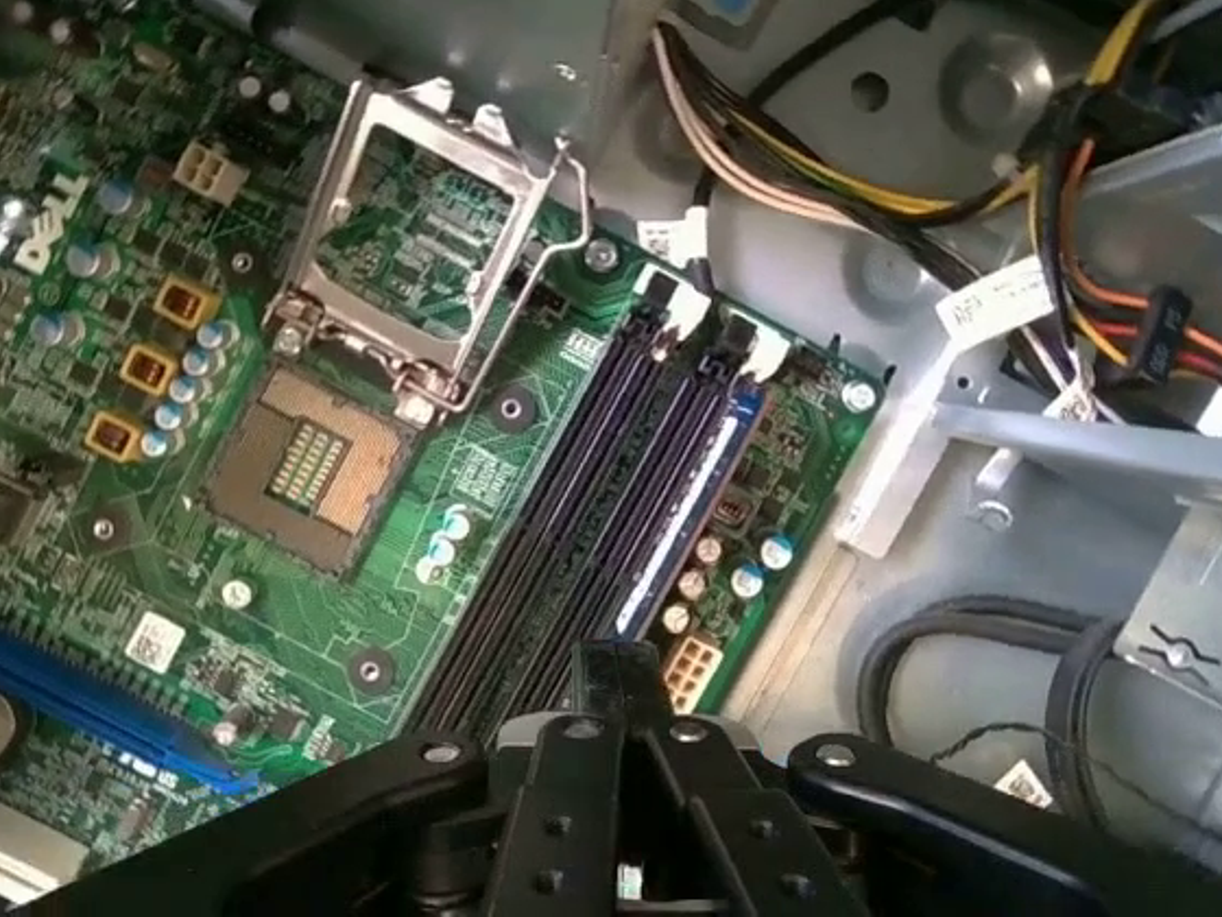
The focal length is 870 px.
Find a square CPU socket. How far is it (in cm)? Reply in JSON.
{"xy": [308, 468], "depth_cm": 21.3}
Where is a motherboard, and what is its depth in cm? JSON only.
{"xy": [276, 431], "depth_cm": 21.1}
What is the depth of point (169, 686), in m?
0.217
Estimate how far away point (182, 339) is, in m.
0.211
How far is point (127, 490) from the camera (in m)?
0.214
